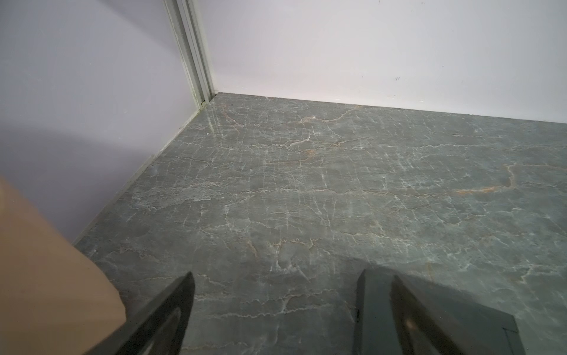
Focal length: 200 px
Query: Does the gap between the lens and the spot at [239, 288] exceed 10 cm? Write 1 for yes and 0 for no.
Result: 1
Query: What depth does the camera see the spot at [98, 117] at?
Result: Around 25.6 cm.
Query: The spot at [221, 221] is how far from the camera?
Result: Around 21.9 cm.
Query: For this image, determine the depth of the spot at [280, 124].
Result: Around 34.5 cm.
